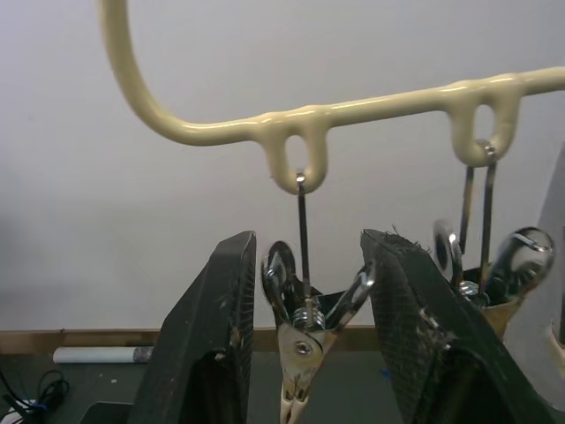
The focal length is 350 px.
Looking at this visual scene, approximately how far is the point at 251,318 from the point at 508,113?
0.091 metres

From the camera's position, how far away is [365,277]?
0.281 ft

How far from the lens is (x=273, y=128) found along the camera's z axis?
0.097 metres

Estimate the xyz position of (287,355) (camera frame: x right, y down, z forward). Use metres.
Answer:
(0.002, 0.043, 0.101)

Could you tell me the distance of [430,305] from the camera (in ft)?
0.210

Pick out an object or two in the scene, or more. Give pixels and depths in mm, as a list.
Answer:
- metal clip (300, 349): 98 mm

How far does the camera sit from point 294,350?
0.098 meters

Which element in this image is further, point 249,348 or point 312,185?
point 312,185

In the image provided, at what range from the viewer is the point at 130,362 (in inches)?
40.59

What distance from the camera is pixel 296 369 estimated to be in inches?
4.05

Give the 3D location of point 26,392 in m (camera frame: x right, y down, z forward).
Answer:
(-0.736, 0.530, 0.991)

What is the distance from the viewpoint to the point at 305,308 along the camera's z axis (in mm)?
94

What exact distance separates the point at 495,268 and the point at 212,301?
0.072 meters

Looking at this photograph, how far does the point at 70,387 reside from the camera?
0.984 metres

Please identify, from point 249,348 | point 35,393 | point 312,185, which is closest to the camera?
point 249,348

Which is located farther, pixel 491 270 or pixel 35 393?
pixel 35 393

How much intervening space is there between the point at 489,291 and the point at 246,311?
2.36 inches

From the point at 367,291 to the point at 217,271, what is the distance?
37mm
